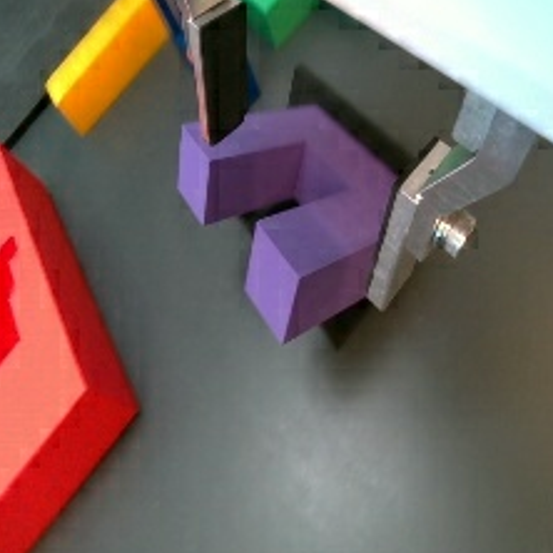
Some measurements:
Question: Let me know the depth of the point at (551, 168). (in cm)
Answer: 23 centimeters

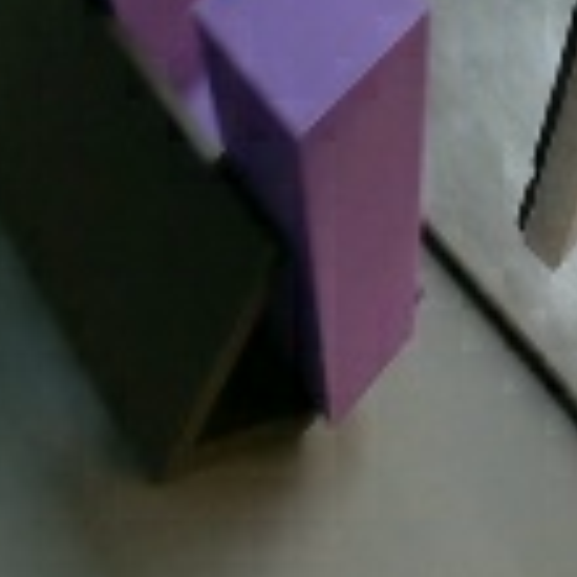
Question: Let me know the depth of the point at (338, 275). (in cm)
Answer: 17 centimeters

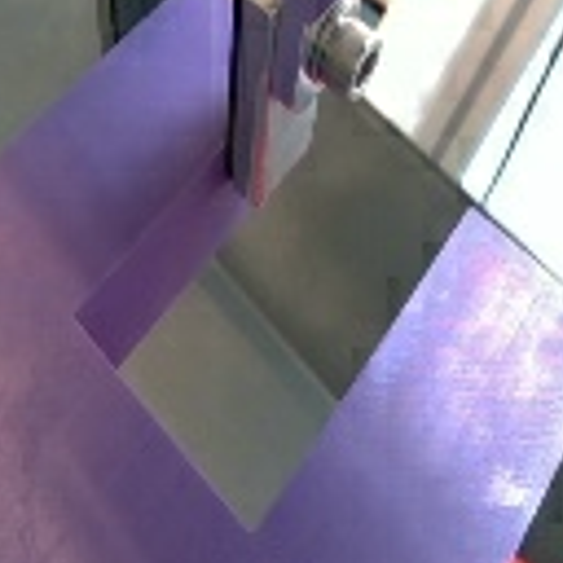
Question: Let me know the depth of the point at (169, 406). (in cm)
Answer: 42 centimeters

